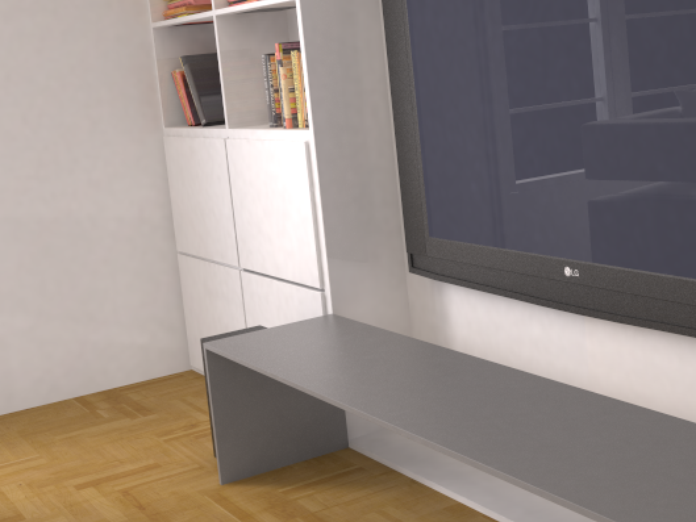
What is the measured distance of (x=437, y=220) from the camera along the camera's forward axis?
3.46 m

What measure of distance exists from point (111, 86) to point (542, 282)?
7.53ft

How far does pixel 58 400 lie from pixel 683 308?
2861mm

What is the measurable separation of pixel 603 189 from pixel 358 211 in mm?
1117

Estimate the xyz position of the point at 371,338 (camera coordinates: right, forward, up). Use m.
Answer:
(0.07, 3.35, -0.22)

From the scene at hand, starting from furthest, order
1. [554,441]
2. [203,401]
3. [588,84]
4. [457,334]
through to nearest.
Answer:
[203,401]
[457,334]
[588,84]
[554,441]

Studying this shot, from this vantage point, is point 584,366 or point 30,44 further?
point 30,44

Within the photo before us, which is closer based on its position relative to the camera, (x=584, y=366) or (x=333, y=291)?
(x=584, y=366)

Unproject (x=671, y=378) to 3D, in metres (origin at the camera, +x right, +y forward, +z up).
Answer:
(0.78, 2.81, -0.28)

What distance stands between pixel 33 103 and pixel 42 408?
1180mm

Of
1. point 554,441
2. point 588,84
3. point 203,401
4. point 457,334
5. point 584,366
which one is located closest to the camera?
point 554,441

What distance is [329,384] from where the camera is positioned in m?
2.93

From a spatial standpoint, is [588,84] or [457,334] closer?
[588,84]

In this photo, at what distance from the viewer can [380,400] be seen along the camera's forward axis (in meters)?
2.75

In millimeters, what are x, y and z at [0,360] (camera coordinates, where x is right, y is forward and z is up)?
(-1324, 4599, -377)

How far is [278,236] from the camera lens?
13.0ft

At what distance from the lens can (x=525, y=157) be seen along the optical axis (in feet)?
9.92

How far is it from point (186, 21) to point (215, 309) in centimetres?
111

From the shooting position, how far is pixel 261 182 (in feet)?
13.1

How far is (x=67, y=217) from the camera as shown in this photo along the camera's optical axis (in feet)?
15.3

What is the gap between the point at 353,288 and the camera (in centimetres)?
375

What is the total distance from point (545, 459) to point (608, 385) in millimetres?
826

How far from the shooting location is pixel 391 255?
150 inches
